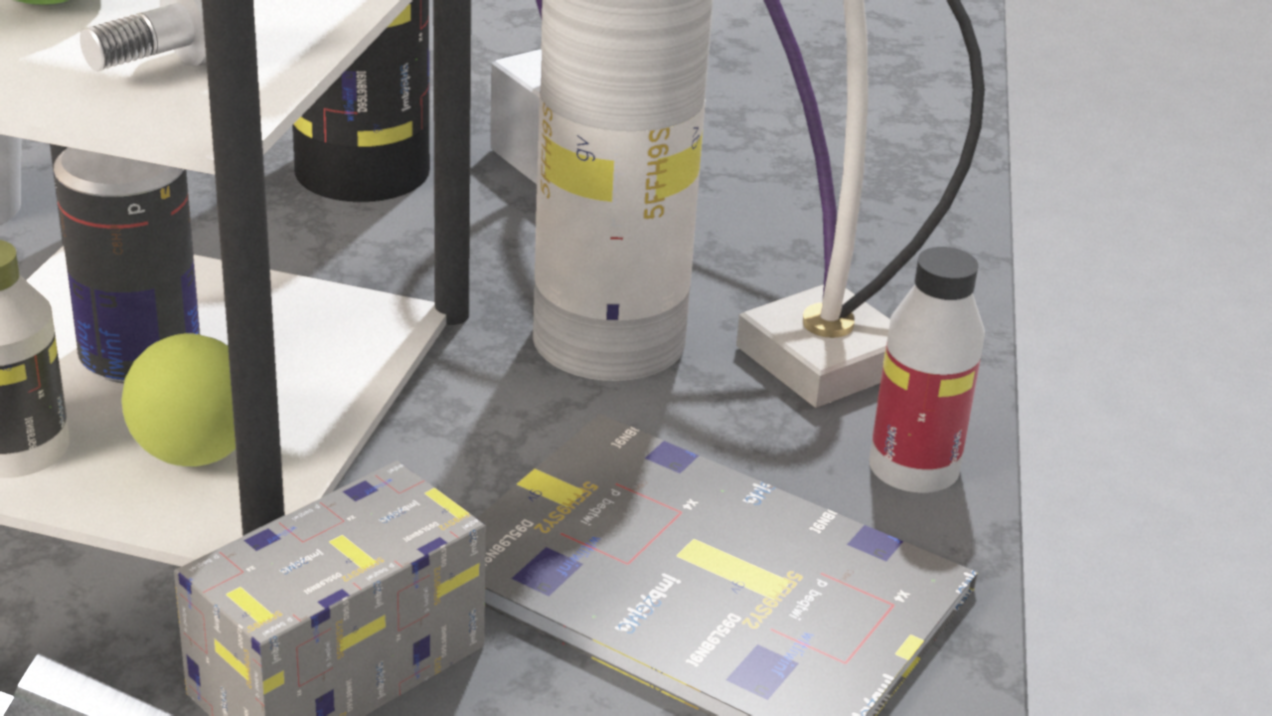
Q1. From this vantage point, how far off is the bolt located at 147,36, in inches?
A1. 33.1

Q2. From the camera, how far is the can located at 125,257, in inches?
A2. 39.1

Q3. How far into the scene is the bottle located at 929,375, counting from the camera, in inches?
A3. 38.1

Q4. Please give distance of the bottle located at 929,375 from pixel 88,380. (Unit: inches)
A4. 17.6

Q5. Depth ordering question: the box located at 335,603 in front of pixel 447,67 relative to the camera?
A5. yes

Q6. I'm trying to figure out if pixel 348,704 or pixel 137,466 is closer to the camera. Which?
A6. pixel 348,704

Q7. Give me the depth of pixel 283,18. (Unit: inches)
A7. 36.0

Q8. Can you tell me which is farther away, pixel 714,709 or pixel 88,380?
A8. pixel 88,380

